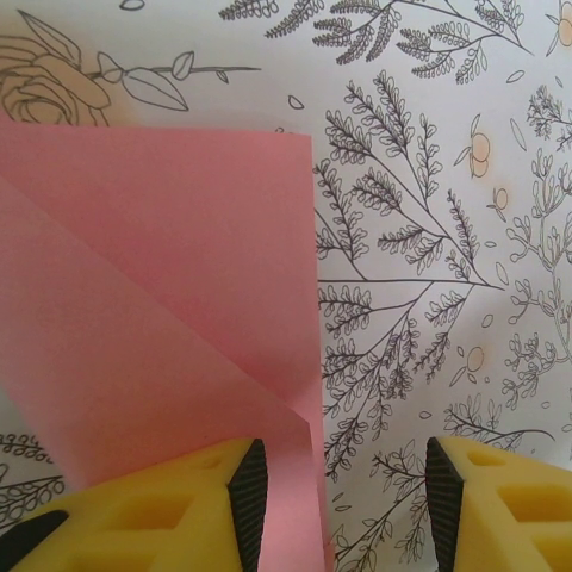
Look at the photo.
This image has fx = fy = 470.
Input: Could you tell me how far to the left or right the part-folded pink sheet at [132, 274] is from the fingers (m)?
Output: 0.039 m to the left
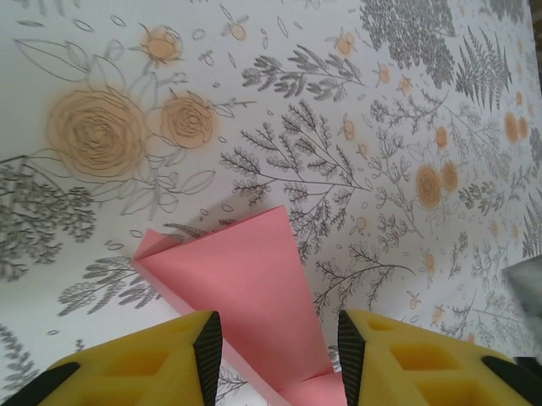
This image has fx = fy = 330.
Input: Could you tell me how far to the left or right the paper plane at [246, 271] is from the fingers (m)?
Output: 0.017 m to the left
